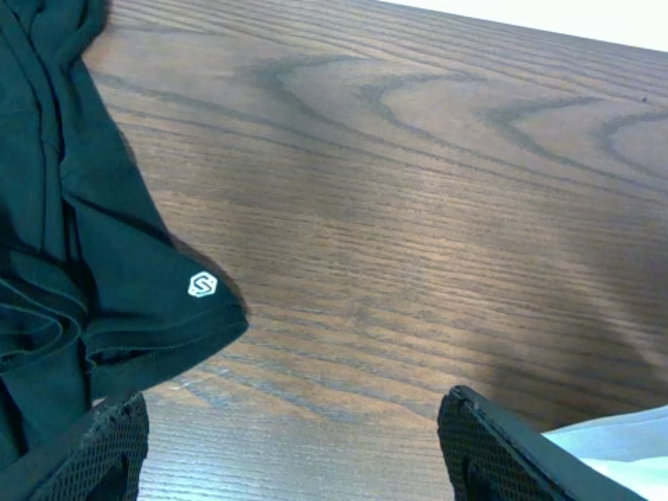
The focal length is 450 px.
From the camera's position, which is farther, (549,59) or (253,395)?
(549,59)

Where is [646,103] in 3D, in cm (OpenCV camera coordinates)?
(27.7, -13.1, 42.5)

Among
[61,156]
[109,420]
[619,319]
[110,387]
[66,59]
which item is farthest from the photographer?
[619,319]

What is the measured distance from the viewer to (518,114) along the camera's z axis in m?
0.40

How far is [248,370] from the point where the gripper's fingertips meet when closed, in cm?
21.3

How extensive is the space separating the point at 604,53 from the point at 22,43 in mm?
490

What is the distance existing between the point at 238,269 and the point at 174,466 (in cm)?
13.3

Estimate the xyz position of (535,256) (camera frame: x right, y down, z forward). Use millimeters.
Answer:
(154, 5, 362)

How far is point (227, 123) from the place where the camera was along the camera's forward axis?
344mm

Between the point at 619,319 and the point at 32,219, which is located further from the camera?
the point at 619,319

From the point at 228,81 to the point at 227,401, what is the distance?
0.24m

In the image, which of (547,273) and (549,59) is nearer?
(547,273)

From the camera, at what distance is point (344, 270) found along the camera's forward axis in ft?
1.08

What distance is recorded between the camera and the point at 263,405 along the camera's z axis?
294 mm

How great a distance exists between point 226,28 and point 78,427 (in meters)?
0.37

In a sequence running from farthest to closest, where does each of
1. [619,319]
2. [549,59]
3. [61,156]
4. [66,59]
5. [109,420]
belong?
[549,59] → [619,319] → [66,59] → [61,156] → [109,420]

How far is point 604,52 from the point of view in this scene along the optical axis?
433 millimetres

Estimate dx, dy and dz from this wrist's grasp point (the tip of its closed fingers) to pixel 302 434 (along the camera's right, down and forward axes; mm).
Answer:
(-12, 86, 199)

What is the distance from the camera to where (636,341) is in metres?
0.36

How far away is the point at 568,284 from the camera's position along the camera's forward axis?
0.36m

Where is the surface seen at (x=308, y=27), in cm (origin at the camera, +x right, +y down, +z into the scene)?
(-2.3, -19.0, 38.2)

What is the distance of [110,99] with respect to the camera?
331mm

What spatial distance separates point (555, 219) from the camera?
1.229 ft

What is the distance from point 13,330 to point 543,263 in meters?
0.37

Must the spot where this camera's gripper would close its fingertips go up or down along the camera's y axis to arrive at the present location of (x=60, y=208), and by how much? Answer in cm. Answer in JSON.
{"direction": "up", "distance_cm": 6.2}

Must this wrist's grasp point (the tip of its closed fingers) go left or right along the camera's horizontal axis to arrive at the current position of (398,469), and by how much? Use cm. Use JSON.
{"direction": "right", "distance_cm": 5.1}

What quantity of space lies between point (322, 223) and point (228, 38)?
17.6cm
